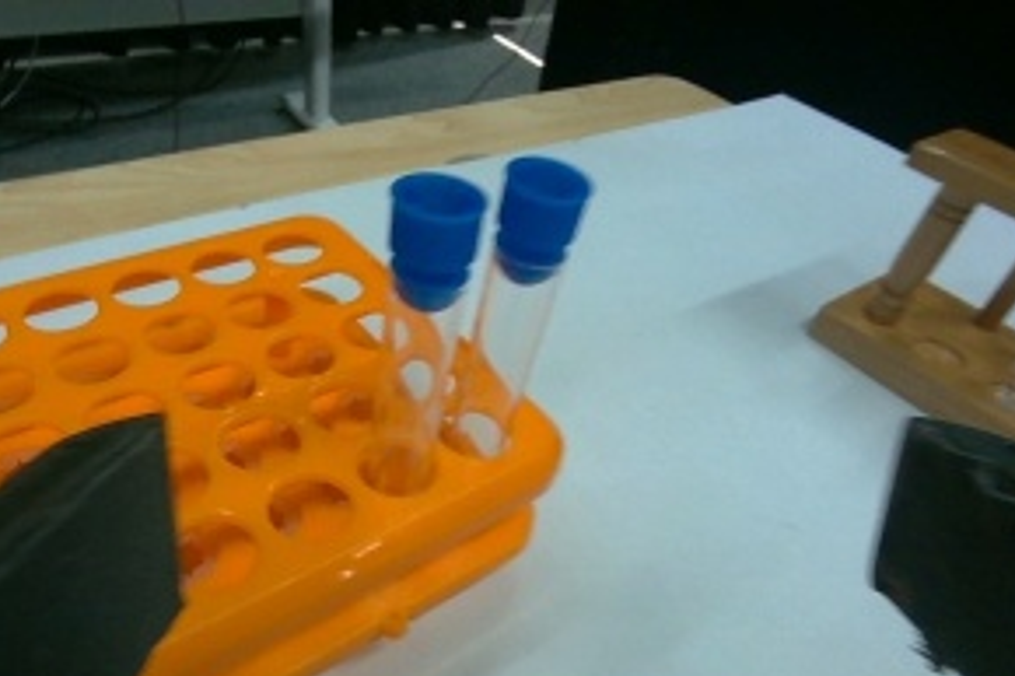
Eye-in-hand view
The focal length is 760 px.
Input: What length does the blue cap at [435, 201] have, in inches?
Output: I'd say 0.9 in.
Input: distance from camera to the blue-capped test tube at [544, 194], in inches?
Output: 5.3 in or so.
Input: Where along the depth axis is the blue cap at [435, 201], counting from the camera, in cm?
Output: 12.8 cm.
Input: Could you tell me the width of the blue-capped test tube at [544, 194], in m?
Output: Approximately 0.014 m.
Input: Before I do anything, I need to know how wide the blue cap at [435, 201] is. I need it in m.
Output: My estimate is 0.014 m.
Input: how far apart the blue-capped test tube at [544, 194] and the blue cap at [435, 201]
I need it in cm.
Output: 2.1 cm
